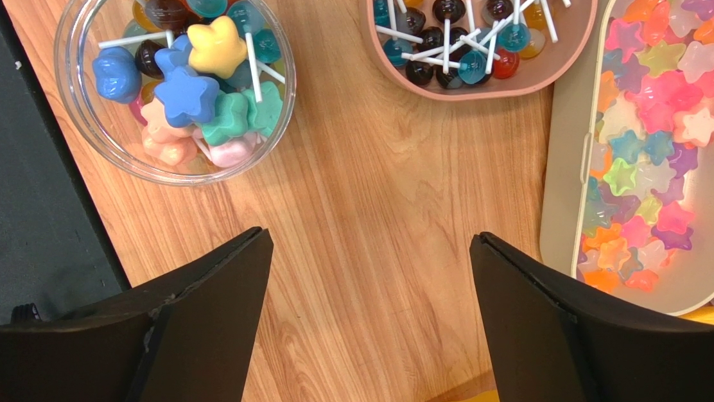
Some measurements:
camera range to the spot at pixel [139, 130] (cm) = 21.4
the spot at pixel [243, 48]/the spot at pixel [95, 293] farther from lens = spot at pixel [95, 293]
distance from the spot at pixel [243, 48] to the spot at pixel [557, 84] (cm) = 16.3
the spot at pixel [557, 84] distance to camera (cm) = 21.8
